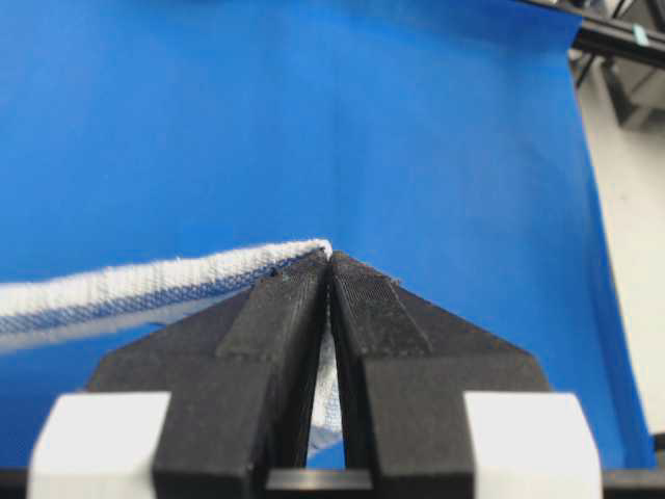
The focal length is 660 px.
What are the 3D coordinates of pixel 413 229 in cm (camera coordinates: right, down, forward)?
(5.5, -1.0, 39.2)

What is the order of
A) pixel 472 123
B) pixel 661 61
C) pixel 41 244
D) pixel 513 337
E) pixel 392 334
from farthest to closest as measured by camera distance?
pixel 661 61, pixel 472 123, pixel 513 337, pixel 41 244, pixel 392 334

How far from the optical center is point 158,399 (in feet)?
0.234

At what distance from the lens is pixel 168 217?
34.9 centimetres

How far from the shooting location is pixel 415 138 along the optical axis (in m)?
0.425

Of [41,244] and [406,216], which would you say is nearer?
[41,244]

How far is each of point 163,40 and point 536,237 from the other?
0.262 metres

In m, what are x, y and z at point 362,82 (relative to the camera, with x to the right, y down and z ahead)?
(0.027, -0.107, 0.434)

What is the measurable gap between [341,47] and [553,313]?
219mm

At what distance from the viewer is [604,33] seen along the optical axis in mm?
500

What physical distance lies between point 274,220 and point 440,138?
5.27 inches

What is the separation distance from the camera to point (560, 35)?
1.611ft

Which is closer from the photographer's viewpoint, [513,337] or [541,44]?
[513,337]

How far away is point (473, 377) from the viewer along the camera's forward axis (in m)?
0.074

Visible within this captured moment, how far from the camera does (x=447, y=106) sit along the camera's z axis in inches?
17.57

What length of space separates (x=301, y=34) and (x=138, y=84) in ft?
0.386

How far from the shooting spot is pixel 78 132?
0.357m

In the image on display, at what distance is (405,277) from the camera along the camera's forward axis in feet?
1.228

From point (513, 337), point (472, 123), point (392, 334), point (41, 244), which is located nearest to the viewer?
point (392, 334)

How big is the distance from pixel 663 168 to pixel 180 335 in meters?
1.656

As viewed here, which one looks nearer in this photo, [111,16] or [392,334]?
[392,334]

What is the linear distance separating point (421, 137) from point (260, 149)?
0.358ft

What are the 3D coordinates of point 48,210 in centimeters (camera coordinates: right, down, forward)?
(-13.7, -1.8, 33.1)
